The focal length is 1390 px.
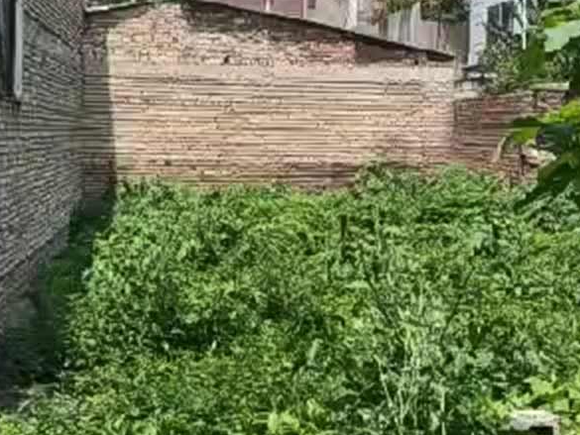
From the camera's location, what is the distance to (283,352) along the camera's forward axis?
7.87 meters

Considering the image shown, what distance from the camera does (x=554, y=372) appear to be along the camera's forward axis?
25.4 feet

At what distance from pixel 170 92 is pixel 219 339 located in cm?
1140

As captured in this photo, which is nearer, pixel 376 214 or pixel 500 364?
pixel 500 364

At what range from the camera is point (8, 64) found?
10757mm

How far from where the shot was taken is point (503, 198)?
16.5 metres

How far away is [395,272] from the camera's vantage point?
337 inches

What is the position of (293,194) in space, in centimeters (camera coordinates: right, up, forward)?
(5, 31, 1913)

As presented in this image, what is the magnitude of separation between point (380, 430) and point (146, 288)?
3.97 m

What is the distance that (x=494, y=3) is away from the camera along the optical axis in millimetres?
27739

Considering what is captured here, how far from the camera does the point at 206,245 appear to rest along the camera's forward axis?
12705mm

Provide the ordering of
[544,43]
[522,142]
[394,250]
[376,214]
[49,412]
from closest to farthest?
[544,43] → [522,142] → [49,412] → [394,250] → [376,214]

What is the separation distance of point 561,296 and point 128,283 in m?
3.11

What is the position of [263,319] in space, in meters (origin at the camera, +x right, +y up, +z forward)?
(-0.18, -0.68, 9.28)

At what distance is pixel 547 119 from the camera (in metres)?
2.65

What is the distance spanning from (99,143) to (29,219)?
7.72 metres

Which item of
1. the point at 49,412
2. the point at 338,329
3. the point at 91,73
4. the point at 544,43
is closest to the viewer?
the point at 544,43

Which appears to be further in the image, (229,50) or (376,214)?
(229,50)

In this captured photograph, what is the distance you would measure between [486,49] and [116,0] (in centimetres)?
1767

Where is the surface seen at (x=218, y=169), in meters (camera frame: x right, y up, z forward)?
(-1.04, 0.69, 20.22)

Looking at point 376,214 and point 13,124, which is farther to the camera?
point 376,214

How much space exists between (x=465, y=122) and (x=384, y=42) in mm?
1736

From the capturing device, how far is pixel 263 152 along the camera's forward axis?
66.7 ft
